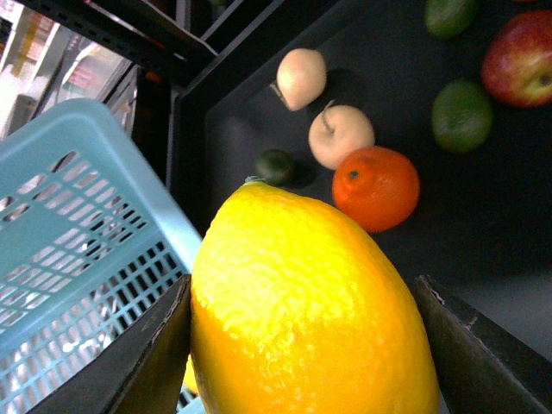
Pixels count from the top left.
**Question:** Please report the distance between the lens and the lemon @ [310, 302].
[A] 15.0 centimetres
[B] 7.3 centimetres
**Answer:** [B]

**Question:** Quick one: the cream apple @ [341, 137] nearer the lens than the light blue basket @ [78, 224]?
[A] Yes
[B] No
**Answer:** [B]

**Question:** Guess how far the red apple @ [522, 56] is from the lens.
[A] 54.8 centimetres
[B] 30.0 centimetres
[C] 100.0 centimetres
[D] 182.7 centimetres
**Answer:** [B]

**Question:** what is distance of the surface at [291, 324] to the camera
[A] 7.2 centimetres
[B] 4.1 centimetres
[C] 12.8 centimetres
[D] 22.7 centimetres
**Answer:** [A]

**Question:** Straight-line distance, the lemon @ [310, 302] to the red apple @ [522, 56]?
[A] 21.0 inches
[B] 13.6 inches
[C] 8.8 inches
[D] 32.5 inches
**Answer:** [B]

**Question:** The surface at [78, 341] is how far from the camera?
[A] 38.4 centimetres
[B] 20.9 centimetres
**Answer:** [A]

